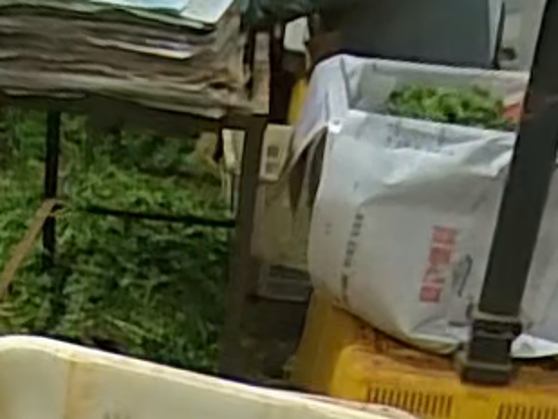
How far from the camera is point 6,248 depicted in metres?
2.629

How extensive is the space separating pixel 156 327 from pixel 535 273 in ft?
3.220

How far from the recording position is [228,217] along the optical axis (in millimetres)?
2695

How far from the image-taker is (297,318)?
293.7 centimetres

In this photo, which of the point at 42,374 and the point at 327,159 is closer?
the point at 42,374

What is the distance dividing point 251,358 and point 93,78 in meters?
1.178

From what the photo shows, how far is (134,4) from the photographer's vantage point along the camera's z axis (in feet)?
4.993

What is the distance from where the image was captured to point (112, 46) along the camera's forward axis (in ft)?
5.002

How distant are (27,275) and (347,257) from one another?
3.755ft

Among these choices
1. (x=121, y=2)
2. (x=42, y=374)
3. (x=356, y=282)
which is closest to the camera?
(x=42, y=374)

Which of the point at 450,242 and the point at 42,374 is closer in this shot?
the point at 42,374

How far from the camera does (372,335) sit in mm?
1713

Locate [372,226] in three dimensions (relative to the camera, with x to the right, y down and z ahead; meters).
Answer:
(0.141, 0.027, 1.619)

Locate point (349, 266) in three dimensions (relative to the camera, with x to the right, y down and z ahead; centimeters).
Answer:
(10.8, 9.1, 165.6)

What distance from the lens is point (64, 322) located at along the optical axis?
8.286 feet

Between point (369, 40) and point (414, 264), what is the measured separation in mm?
994

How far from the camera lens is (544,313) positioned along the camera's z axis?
1.686 metres

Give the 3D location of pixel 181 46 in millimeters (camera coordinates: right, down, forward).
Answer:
(-149, -250, 1551)

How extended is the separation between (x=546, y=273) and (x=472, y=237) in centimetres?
12.7

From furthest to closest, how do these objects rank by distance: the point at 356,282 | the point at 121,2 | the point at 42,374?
the point at 356,282
the point at 121,2
the point at 42,374

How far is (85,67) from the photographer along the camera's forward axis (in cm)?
152.9

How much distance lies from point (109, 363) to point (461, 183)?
79.0 centimetres
